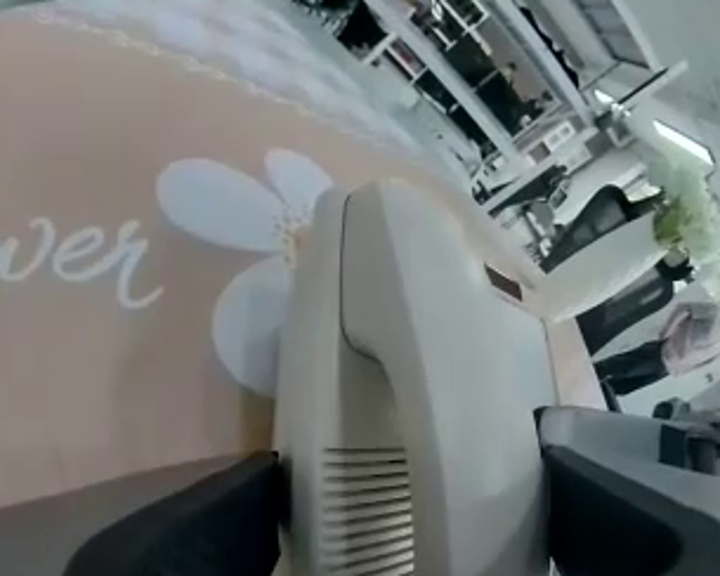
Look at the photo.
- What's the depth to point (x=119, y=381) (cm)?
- Estimated at 10.6 centimetres.
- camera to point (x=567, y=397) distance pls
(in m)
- 0.346 metres or so.
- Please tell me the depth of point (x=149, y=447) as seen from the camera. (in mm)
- Maybe 102 millimetres.
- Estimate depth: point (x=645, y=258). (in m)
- It's 0.348 metres away.
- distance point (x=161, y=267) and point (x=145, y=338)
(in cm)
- Roughly 3.2 centimetres.
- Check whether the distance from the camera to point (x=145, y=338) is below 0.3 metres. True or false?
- true
